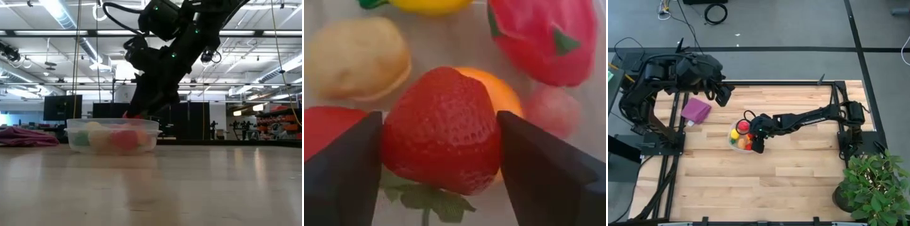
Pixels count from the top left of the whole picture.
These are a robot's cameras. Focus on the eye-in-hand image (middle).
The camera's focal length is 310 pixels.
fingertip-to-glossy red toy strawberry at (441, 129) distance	0.8 inches
